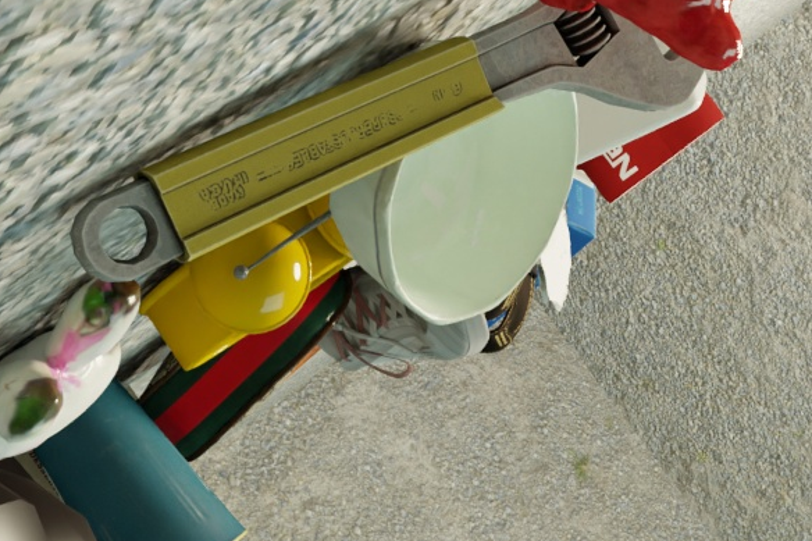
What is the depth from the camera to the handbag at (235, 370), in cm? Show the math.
Edge pixels: (167, 437), (347, 272)
Real size across the line of sight: about 15.4 cm
Apparent size = sqrt((347 - 167)^2 + (437 - 272)^2) = 244 px
Focal length: about 1280 px
Depth = focal length * real size / apparent size = 1280 * 15.4 / 244 = 80.8 cm
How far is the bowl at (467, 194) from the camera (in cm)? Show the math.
Edge pixels: (334, 223), (575, 101)
Real size across the line of sight: about 11.0 cm
Apparent size = sqrt((575 - 334)^2 + (223 - 101)^2) = 270 px
Depth = focal length * real size / apparent size = 1280 * 11.0 / 270 = 52.1 cm
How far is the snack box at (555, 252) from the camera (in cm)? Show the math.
Edge pixels: (592, 184), (494, 339)
Real size across the line of sight: about 14.9 cm
Apparent size = sqrt((592 - 494)^2 + (339 - 184)^2) = 183 px
Depth = focal length * real size / apparent size = 1280 * 14.9 / 183 = 104.2 cm
